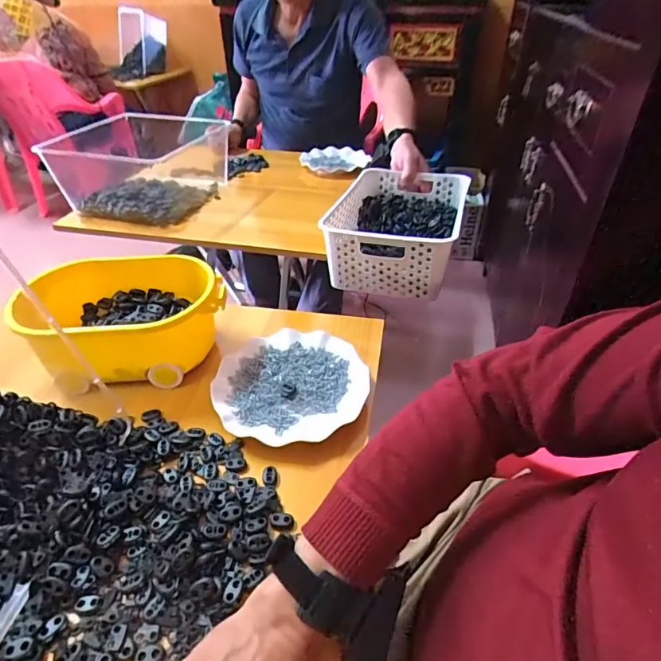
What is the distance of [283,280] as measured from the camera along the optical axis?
1481mm

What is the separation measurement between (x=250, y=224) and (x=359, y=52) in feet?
2.173

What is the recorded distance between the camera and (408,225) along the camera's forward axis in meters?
0.832

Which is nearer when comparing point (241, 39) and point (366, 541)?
point (366, 541)

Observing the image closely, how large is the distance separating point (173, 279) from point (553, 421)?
514 millimetres

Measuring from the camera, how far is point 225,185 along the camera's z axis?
112.7 centimetres

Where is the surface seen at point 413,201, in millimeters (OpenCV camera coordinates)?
(163, -253, 876)

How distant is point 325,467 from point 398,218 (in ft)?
1.718

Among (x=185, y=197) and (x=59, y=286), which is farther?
(x=185, y=197)

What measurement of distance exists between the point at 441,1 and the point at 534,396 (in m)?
1.687

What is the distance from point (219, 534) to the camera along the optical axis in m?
0.403

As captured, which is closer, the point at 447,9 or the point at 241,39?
the point at 241,39

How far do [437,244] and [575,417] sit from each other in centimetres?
36.8

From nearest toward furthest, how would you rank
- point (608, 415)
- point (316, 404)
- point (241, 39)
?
1. point (608, 415)
2. point (316, 404)
3. point (241, 39)

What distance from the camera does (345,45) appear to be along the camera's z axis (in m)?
1.213

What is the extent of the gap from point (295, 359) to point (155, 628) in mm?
315

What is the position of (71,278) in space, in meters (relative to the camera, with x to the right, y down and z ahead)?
(-0.352, -0.071, 0.607)

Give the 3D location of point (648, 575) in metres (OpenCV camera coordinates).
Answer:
(0.172, 0.132, 0.242)

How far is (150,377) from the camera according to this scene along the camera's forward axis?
1.803 ft

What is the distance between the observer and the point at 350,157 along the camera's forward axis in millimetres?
1291

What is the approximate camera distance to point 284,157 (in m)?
1.342

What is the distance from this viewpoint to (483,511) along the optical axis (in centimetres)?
36.4

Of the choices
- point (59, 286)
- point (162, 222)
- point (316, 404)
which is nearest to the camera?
point (316, 404)
